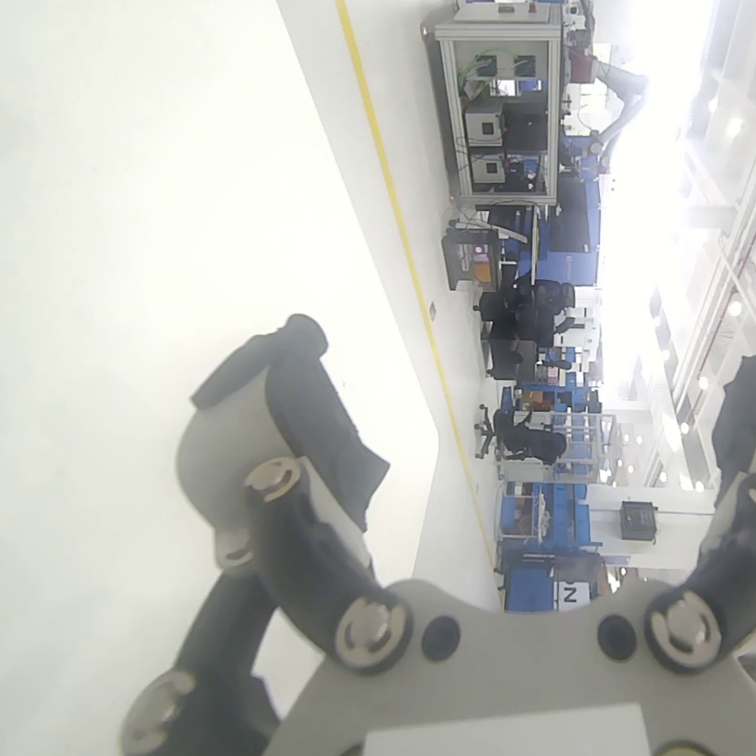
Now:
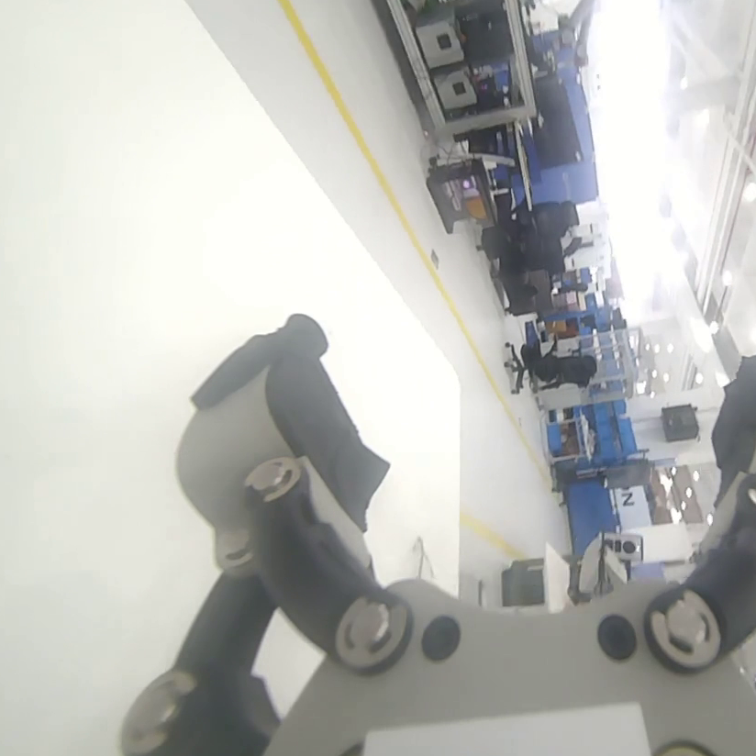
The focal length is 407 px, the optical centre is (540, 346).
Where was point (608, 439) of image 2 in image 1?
[563, 525]
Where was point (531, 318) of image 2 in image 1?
[510, 384]
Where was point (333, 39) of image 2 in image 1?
[391, 106]
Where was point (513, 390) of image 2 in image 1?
[477, 454]
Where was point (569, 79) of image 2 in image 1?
[589, 180]
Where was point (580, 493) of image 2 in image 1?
[522, 578]
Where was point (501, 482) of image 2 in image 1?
[445, 551]
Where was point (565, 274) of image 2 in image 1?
[552, 349]
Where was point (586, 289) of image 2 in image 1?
[569, 367]
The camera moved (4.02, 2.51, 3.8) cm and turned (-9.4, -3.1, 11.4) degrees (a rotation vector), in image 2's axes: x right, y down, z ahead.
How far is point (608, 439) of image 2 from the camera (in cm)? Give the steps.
Match in image 1: (563, 525)
Lens distortion: small
Corrected for the turn = (563, 525) rotated by (9.4, 3.1, -11.4) degrees = (610, 442)
Disparity in y = 442 - 439 = 3 px, too small to triangulate
Estimated depth: about 777.2 cm
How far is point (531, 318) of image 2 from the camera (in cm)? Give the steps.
Match in image 1: (510, 384)
Lens distortion: small
Corrected for the turn = (510, 384) rotated by (9.4, 3.1, -11.4) degrees = (533, 320)
Disparity in x = 533 - 531 = 2 px, too small to triangulate
Estimated depth: about 742.8 cm
